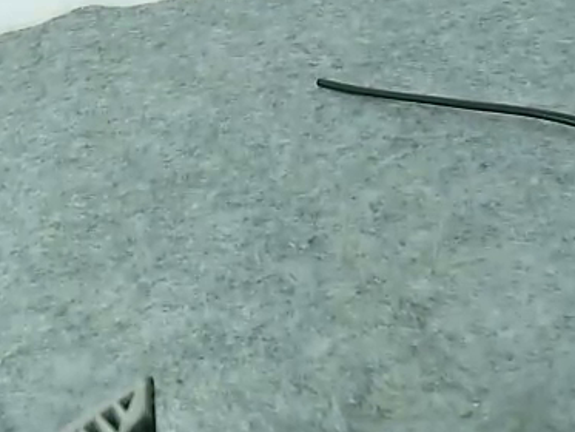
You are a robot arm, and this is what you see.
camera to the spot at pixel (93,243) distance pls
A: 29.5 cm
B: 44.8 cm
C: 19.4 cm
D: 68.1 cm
A
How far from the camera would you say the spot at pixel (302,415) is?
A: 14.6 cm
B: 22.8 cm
B
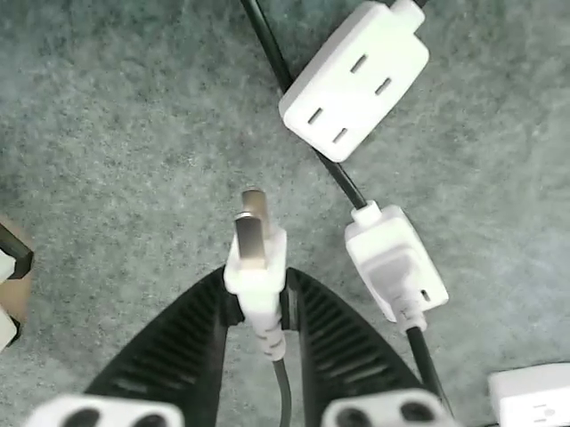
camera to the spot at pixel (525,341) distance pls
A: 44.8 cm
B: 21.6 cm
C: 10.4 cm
B
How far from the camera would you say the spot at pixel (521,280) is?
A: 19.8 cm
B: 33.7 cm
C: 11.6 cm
A
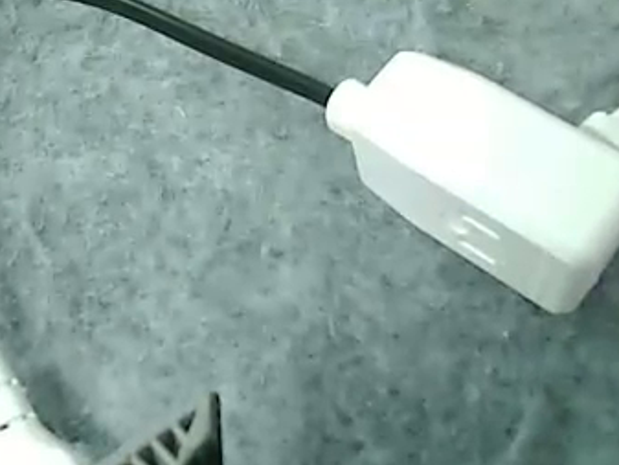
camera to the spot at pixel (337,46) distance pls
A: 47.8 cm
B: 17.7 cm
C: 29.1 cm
B
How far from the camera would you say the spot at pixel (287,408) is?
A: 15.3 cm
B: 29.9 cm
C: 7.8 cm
A
